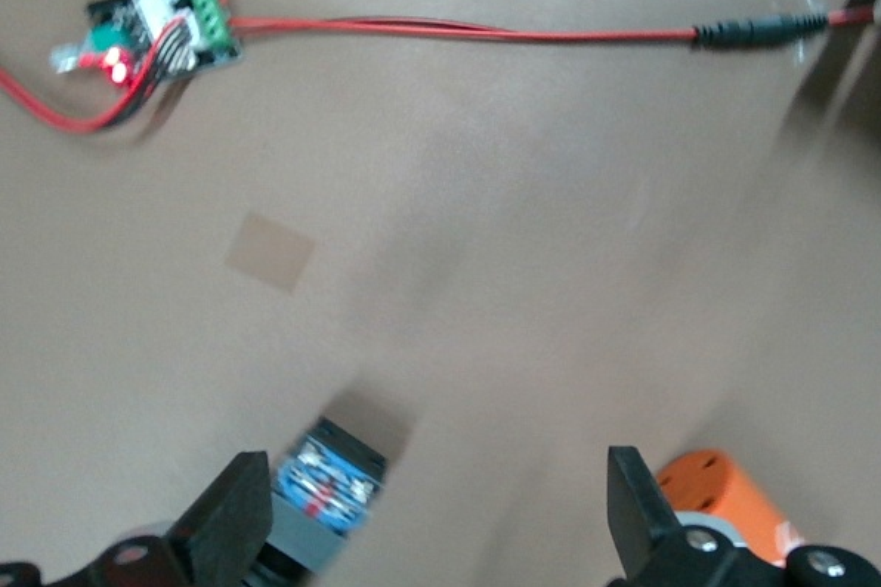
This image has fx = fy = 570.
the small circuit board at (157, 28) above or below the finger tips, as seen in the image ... above
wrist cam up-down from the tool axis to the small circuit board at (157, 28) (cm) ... up by 14.0
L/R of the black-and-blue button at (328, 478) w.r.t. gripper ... left
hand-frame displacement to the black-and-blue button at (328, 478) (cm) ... left by 4.3, down by 2.4 and forward by 3.7
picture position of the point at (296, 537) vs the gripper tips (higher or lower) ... lower
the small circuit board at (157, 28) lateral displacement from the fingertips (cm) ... left by 11.3
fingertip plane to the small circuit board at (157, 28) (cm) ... 6.6
